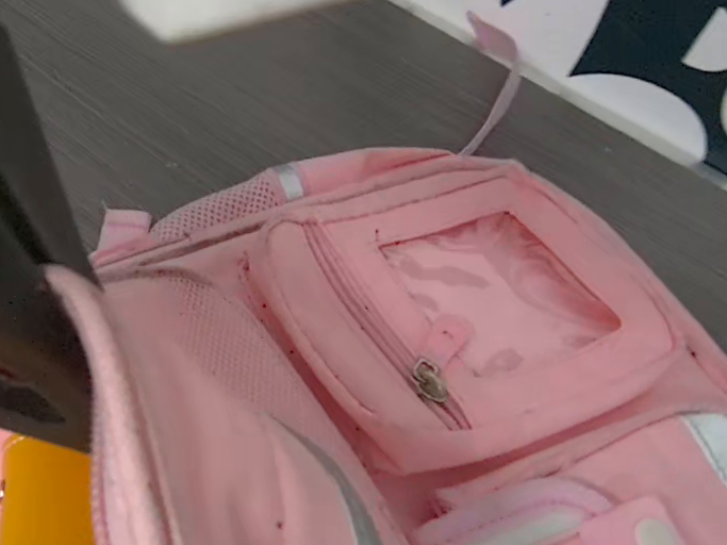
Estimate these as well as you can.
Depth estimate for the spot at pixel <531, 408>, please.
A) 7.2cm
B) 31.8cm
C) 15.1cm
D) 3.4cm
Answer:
B
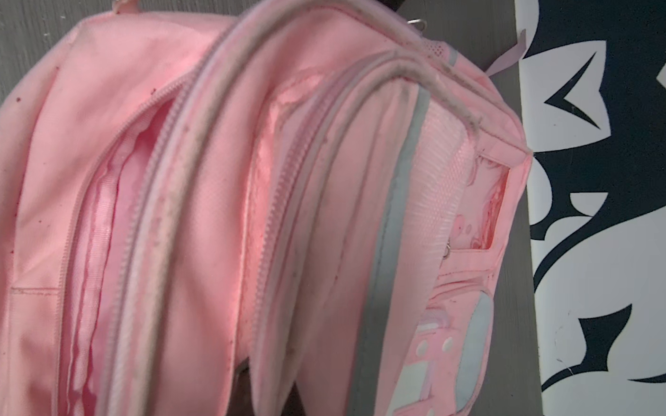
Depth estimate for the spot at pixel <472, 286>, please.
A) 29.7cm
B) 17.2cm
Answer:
A
